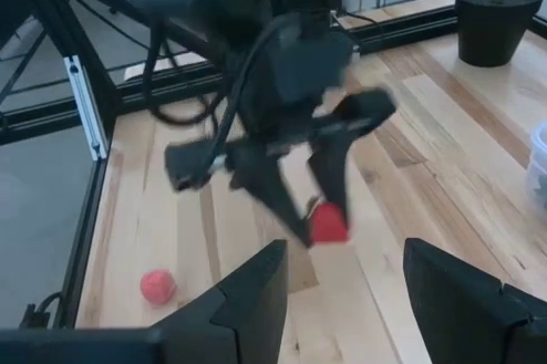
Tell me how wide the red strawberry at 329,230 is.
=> Roughly 2.3 cm.
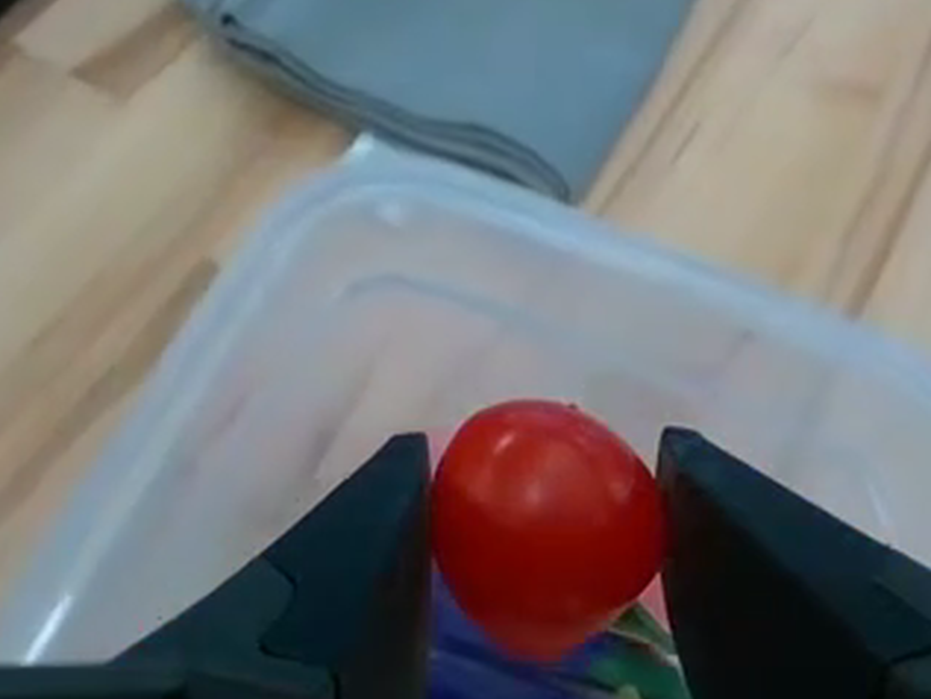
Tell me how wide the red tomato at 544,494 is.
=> Roughly 2.3 cm.
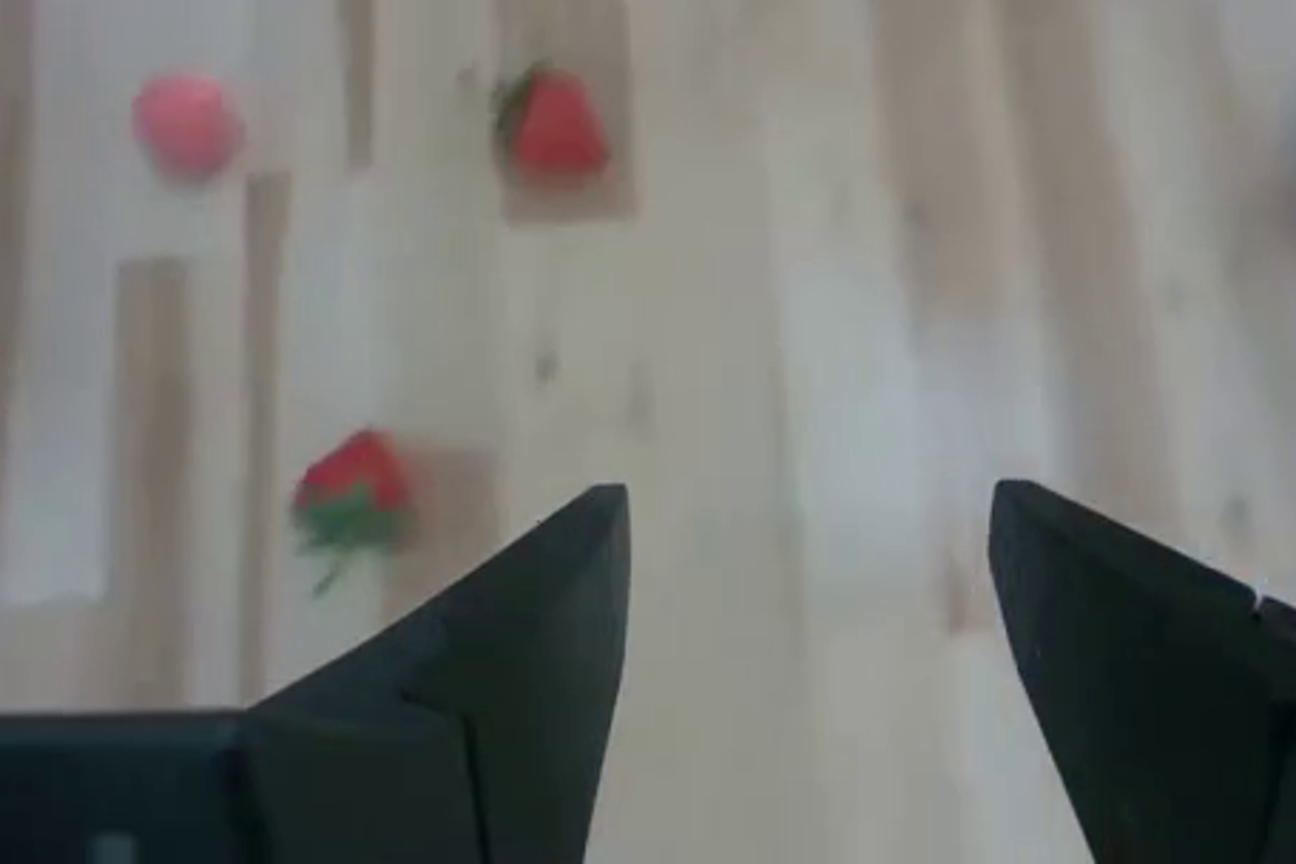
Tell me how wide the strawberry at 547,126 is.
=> Roughly 3.2 cm.
